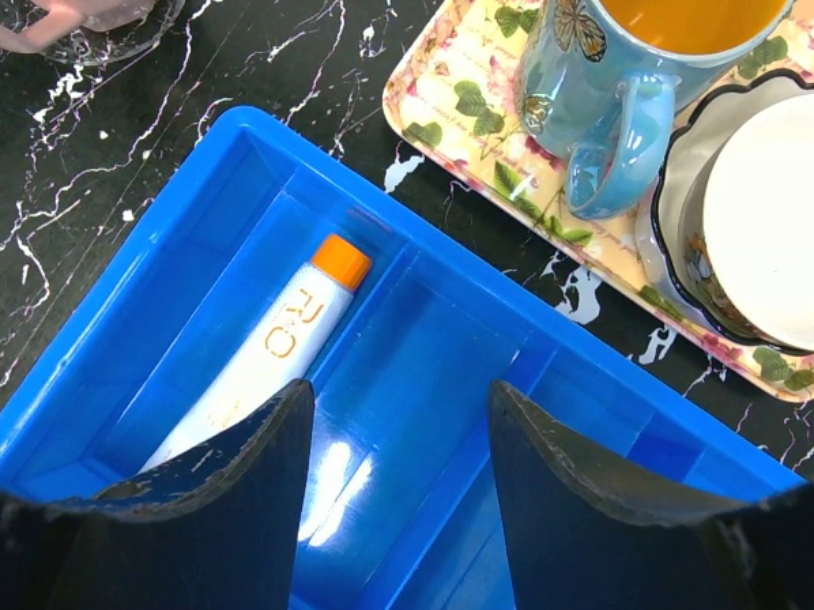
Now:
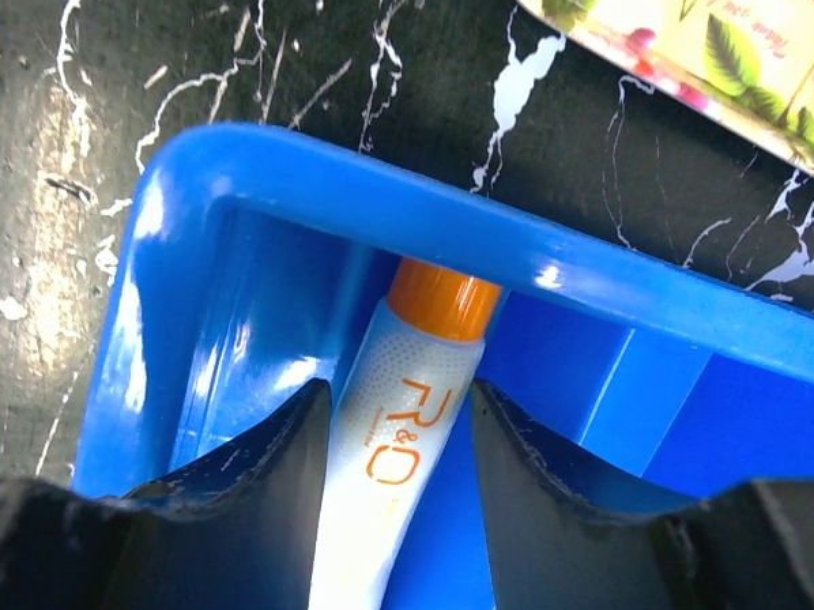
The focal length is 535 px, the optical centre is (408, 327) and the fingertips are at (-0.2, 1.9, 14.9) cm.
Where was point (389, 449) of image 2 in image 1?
[280, 330]
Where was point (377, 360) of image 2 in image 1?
[292, 281]
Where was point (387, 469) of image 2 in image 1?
[276, 344]
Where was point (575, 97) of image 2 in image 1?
[426, 184]
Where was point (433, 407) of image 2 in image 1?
[310, 310]
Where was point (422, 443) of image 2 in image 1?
[300, 332]
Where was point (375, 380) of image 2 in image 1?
[286, 290]
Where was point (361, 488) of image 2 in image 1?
[260, 355]
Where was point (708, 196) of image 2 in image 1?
[502, 253]
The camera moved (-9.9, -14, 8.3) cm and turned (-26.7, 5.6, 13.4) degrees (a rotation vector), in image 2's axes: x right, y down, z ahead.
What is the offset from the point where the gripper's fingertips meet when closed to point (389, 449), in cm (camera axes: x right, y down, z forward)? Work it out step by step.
Match in image 1: (280, 330)
Lens distortion: small
Without the rotation = (280, 330) rotated by (26.7, -5.6, -13.4) degrees = (179, 103)
Disparity in y = 103 − 449 = -346 px
Pixels from centre = 103 − 327 = -224 px
Depth = (focal length × move down − pixels from centre × move ahead) ÷ disparity = (535 × (-14) − (-224) × 8.3) ÷ (-346) = (-7490 − (-1859.2)) ÷ (-346) = -5630.8 ÷ (-346) = 16.3 cm
Right of the camera = (x − centre x) × depth ÷ focal length = (389 − 408) × 16.3 ÷ 535 = -0.6 cm
Down from the camera = (y − centre y) × depth ÷ focal length = (449 − 327) × 16.3 ÷ 535 = 3.7 cm
From the fingertips = (right, down, depth) − fingertips = (-0.6, 3.7, 16.3) − (-0.2, 1.9, 14.9) = (-0.4, 1.8, 1.4) cm
Between the fingers? no
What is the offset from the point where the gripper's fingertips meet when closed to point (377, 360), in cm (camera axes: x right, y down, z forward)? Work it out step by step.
Match in image 1: (292, 281)
Lens distortion: small
Without the rotation = (292, 281) rotated by (26.7, -5.6, -13.4) degrees = (170, 38)
Disparity in y = 38 − 360 = -322 px
Pixels from centre = 38 − 327 = -289 px
Depth = (focal length × move down − pixels from centre × move ahead) ÷ disparity = (535 × (-14) − (-289) × 8.3) ÷ (-322) = (-7490 − (-2398.7)) ÷ (-322) = -5091.3 ÷ (-322) = 15.8 cm
Right of the camera = (x − centre x) × depth ÷ focal length = (377 − 408) × 15.8 ÷ 535 = -0.9 cm
Down from the camera = (y − centre y) × depth ÷ focal length = (360 − 327) × 15.8 ÷ 535 = 1.0 cm
From the fingertips = (right, down, depth) − fingertips = (-0.9, 1.0, 15.8) − (-0.2, 1.9, 14.9) = (-0.7, -0.9, 0.9) cm
Between the fingers? maybe
